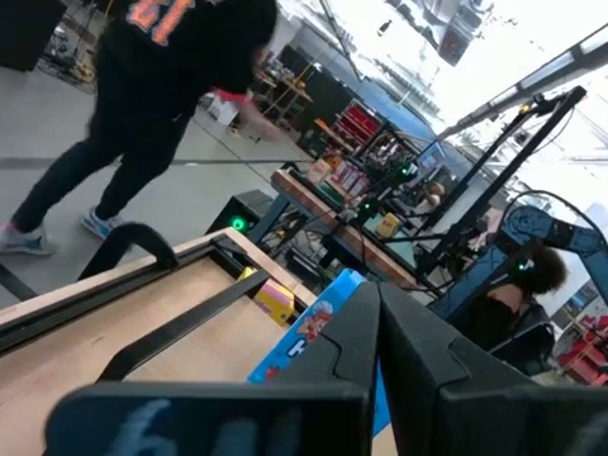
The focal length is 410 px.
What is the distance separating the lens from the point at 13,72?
3.077m

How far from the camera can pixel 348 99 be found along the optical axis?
5037 mm

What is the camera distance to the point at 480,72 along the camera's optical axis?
447.1 centimetres

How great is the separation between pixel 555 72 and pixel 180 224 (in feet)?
8.955

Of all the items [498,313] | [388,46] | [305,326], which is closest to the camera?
[305,326]

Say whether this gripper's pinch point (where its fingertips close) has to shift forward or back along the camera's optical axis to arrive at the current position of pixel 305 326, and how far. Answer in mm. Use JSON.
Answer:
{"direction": "forward", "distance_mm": 114}

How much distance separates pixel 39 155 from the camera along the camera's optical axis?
2.450m

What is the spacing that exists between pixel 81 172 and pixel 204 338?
1.618 meters

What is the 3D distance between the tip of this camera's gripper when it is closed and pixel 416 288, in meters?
1.722

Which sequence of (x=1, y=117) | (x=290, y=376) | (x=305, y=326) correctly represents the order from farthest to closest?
1. (x=1, y=117)
2. (x=305, y=326)
3. (x=290, y=376)

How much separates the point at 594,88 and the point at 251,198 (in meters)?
3.319

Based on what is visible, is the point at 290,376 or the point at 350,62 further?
the point at 350,62

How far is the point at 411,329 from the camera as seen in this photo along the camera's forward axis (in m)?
0.076

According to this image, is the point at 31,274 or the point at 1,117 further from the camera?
the point at 1,117

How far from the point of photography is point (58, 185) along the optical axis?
5.596 feet

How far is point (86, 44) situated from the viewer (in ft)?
13.318

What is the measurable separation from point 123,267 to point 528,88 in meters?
3.497

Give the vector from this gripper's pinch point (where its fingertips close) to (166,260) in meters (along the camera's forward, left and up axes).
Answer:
(0.505, 0.217, -0.027)

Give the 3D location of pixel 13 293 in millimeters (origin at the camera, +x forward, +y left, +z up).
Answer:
(1581, 1048, -237)

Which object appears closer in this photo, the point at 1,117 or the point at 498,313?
the point at 498,313

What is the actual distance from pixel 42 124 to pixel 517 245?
9.790 feet

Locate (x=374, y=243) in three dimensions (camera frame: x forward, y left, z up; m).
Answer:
(1.808, -0.315, -0.070)

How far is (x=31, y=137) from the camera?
8.343 feet

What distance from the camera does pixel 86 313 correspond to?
0.479 metres

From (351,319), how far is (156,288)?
56.1cm

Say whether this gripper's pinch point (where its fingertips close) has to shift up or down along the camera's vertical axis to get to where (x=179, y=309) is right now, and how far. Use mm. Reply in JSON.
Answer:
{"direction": "down", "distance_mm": 94}

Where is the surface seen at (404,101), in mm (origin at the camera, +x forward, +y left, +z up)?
(4837, -1212, 1511)
